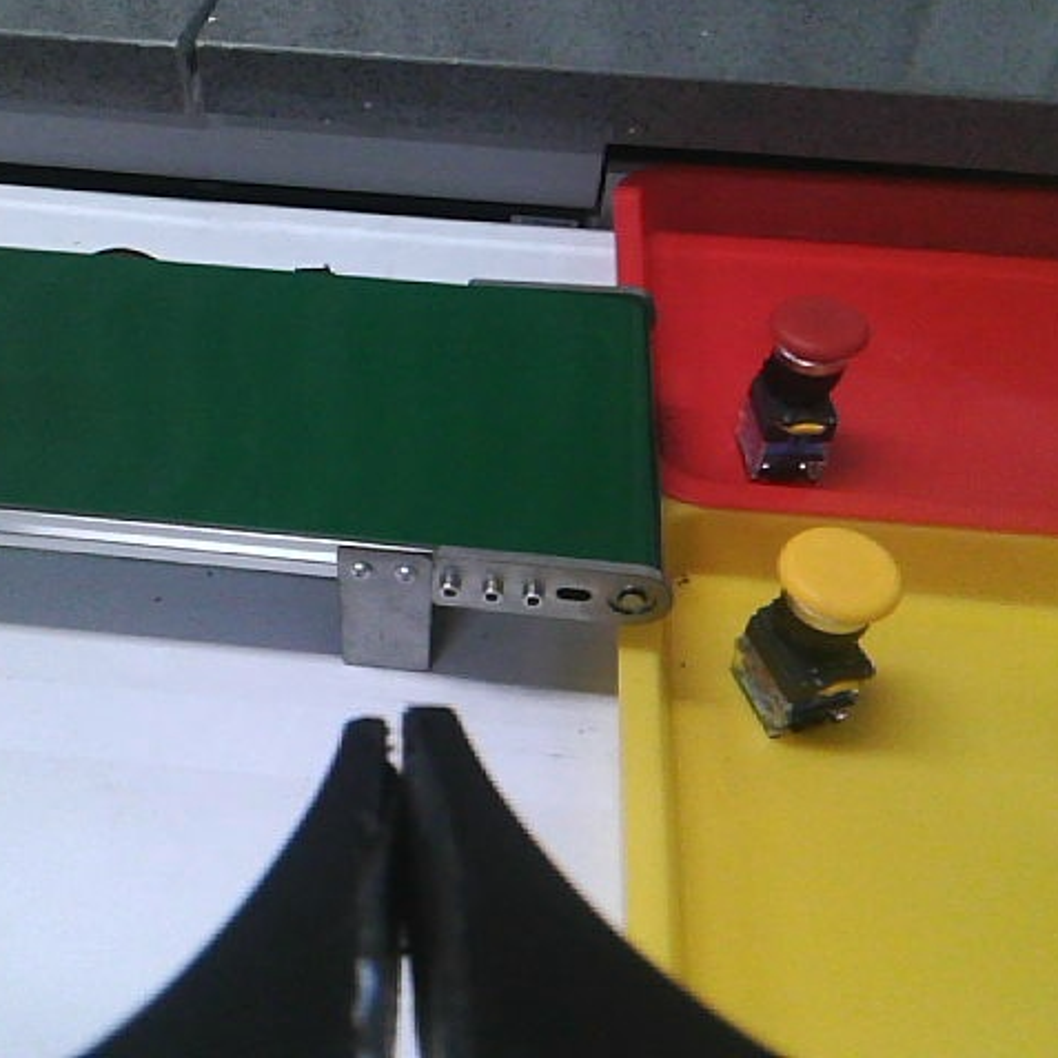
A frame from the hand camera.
Q1. Where along the depth axis is the red tray at (970, 402), counting from the camera? (in cm)
A1. 51.5 cm

Q2. Is the yellow button at (837, 575) small enough across to fit a 5 cm opening?
A2. yes

Q3. What is the true 3D distance from the yellow tray at (877, 886) to the yellow button at (837, 575)? (in cm)
A3. 10.3 cm

Q4. What's the distance to the yellow tray at (877, 886) from the camera position? (in cm)
A4. 35.8 cm

